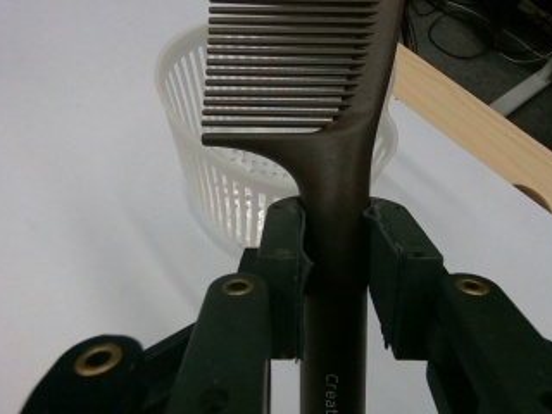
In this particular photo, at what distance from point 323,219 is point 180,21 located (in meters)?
0.37

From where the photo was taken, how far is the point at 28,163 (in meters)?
0.28

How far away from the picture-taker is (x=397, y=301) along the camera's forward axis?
0.220ft

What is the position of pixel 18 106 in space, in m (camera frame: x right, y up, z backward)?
(-0.202, 0.080, -0.308)

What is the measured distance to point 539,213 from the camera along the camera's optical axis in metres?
0.28

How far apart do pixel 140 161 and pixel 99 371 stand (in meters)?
0.25

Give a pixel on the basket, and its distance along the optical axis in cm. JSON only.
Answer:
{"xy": [235, 195], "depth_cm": 19.4}

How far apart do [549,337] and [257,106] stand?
0.26 metres

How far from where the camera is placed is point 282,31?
79 mm

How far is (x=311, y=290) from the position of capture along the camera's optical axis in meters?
0.08

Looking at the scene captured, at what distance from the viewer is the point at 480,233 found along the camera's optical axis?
0.27 metres

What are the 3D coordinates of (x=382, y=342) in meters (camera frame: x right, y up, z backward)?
(0.065, -0.083, -0.224)

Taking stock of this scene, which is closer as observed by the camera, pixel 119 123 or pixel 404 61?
pixel 119 123

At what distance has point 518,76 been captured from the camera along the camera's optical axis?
1418 millimetres

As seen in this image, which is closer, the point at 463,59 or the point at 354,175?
the point at 354,175

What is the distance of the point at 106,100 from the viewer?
12.46 inches

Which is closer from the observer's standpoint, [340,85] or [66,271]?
[340,85]

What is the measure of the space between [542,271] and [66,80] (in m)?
0.40
